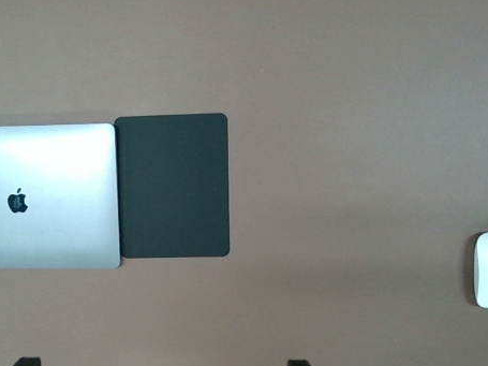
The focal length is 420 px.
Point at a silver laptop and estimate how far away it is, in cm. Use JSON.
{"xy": [16, 196], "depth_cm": 61.6}
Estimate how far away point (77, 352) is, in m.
0.654
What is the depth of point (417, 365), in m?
0.634
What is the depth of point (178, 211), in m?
0.615
